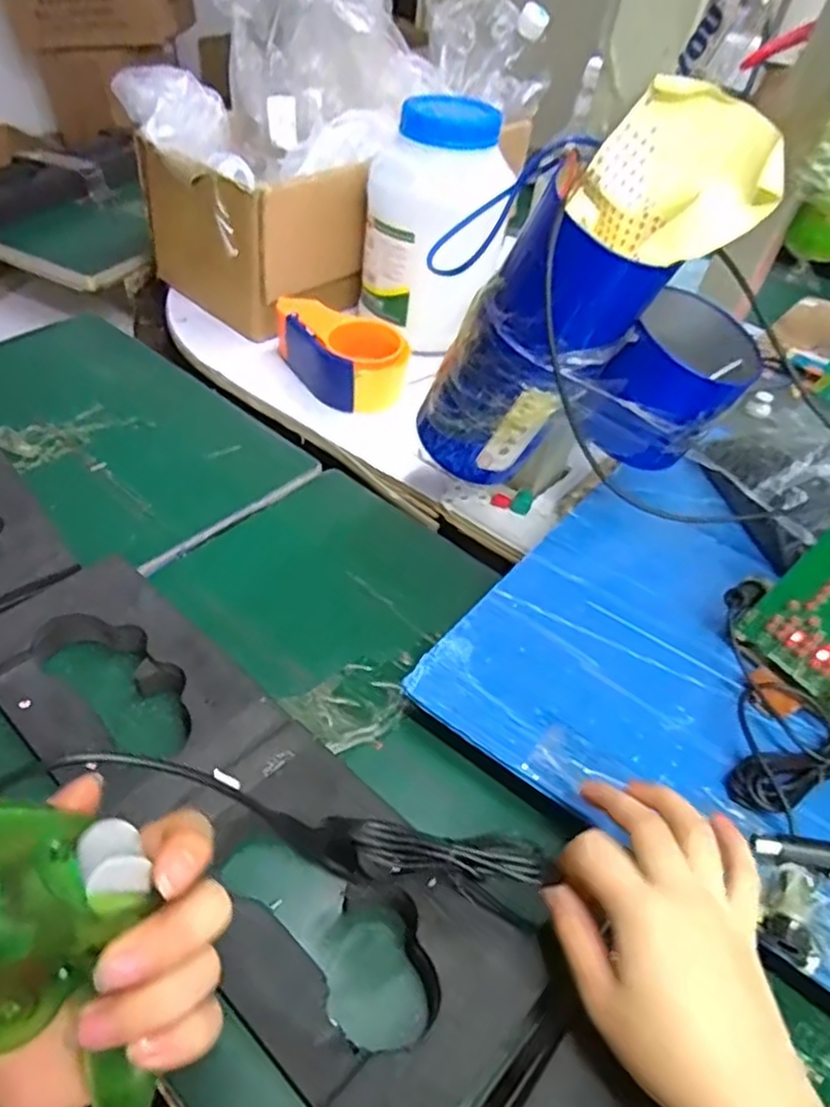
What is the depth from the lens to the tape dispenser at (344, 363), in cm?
71.0
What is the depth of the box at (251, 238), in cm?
78.9
